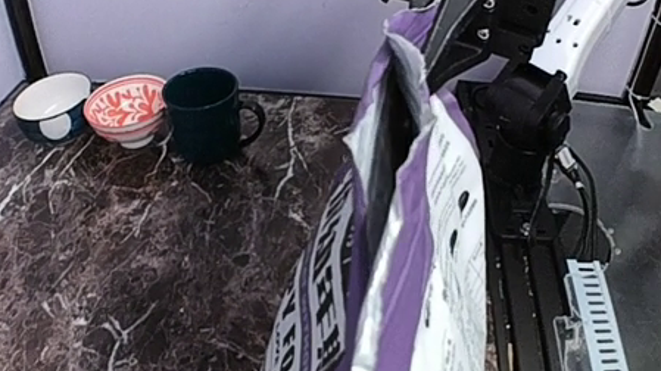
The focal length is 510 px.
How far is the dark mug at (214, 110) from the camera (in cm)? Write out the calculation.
Physical size ≈ 11.3 cm
Opposite edges: (206, 67), (225, 160)
Size in the image = √((225 - 206)² + (160 - 67)²) = 95 px
Depth = focal length × physical size / size in the image = 510 × 11.3 / 95 = 60.7 cm
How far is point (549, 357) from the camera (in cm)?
40.3
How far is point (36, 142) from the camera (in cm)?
56.0
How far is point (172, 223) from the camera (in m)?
0.508
